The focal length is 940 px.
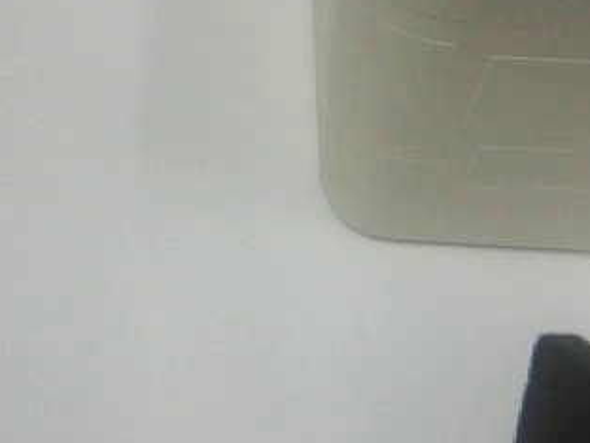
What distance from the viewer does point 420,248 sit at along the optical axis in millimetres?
430

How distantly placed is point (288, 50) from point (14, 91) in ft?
0.47

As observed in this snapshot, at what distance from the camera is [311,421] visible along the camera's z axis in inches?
14.89

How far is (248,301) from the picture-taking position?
1.328 feet

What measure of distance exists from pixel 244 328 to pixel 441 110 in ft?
0.40

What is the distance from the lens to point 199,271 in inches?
16.20

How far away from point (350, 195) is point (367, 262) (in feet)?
0.10

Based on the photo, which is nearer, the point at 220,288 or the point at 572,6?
the point at 572,6

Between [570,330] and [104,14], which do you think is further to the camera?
[104,14]

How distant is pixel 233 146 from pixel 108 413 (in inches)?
5.71

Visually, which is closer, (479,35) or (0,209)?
(479,35)

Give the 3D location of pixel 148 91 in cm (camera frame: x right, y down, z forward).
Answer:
(-7.4, -6.5, 46.9)

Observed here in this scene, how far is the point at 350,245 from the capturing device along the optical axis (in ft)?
1.40

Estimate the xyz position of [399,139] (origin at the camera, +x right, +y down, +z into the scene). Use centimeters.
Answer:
(4.0, -3.2, 36.8)

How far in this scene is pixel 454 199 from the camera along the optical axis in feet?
1.31

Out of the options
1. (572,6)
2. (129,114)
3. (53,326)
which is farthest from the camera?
(129,114)

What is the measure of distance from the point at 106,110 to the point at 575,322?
234mm

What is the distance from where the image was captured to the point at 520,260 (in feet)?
1.42

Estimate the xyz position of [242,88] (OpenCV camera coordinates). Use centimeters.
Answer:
(-2.6, -6.8, 47.7)

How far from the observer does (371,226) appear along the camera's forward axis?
16.58 inches

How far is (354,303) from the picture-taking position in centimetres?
41.0

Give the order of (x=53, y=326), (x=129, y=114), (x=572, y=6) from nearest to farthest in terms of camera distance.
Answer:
(x=572, y=6), (x=53, y=326), (x=129, y=114)

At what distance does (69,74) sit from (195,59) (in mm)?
66
